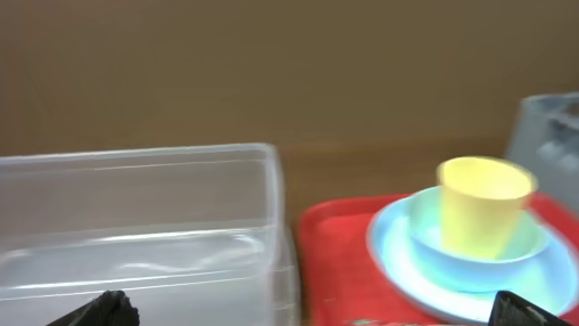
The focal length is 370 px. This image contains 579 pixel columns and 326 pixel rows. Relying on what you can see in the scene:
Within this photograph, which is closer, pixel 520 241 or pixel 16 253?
pixel 520 241

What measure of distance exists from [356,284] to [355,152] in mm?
290

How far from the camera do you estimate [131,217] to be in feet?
1.29

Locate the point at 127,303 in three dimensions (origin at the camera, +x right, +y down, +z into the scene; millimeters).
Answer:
(-41, 36, 95)

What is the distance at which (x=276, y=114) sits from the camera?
60.0 cm

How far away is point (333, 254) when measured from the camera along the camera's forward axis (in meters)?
0.37

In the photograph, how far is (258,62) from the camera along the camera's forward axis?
22.13 inches

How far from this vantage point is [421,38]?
558 millimetres

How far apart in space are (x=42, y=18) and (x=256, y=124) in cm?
31.8

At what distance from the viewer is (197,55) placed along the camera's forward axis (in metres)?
0.55

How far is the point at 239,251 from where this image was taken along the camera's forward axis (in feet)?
1.24

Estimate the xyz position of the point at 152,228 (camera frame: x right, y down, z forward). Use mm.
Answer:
(-145, 70, 401)

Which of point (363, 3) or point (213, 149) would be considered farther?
point (363, 3)

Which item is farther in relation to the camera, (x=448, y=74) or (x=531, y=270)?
(x=448, y=74)

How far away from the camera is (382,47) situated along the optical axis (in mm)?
562

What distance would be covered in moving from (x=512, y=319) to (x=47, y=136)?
671mm

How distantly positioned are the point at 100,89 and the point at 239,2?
0.792ft

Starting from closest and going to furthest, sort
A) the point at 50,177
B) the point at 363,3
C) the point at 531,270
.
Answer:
the point at 531,270, the point at 50,177, the point at 363,3

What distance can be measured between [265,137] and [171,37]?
0.660 feet

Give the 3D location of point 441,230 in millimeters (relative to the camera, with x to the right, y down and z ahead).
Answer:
(149, 66, 349)

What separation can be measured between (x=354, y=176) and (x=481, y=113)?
0.28m

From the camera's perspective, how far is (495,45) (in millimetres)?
568

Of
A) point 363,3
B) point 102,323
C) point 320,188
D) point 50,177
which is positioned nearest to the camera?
point 102,323
